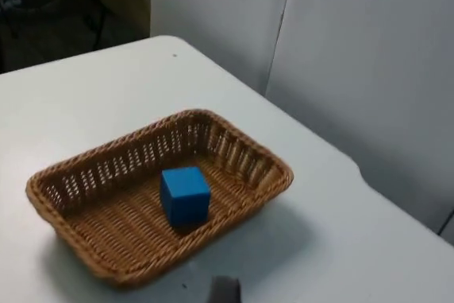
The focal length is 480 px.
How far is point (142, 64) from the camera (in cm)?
91.0
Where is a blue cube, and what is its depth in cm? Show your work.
Position in the image: (185, 191)
Opposite edges: (181, 168), (189, 225)
Span in the image = √((189 − 181)² + (225 − 168)²) = 58 px
Actual span ≈ 7.4 cm
Distance = focal length × actual span ÷ span in the image = 480 × 7.4 ÷ 58 = 61.2 cm
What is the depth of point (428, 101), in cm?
68.5
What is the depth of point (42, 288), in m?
0.536
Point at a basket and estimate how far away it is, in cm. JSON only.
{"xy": [98, 196], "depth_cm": 63.4}
